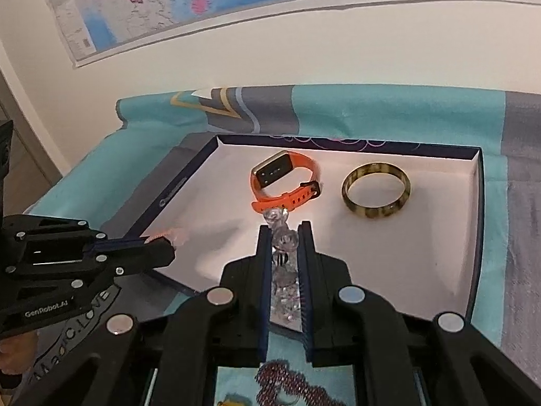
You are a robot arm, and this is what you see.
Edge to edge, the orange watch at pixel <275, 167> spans 2.6 in.
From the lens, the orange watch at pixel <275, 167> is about 12.9 in away.
